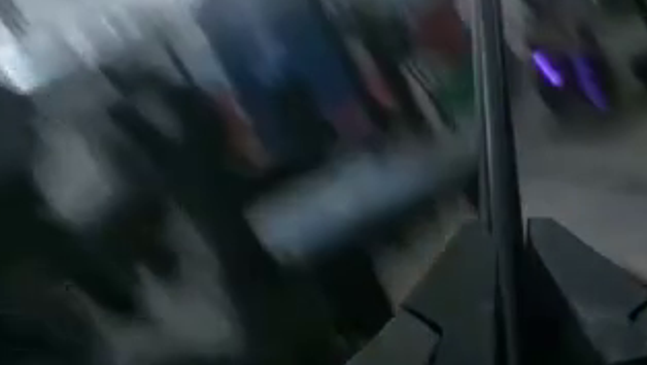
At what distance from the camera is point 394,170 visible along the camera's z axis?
1.24m

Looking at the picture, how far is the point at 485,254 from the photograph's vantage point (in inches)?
3.46

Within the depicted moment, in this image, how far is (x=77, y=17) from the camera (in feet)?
11.72

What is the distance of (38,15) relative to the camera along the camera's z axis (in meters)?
3.57

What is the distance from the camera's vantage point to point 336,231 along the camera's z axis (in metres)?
1.15

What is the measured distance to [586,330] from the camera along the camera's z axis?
69 mm

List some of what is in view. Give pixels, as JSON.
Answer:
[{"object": "thin dark pen", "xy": [489, 110]}]

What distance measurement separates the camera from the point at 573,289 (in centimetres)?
7.6

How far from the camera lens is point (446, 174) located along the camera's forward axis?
1.16 m
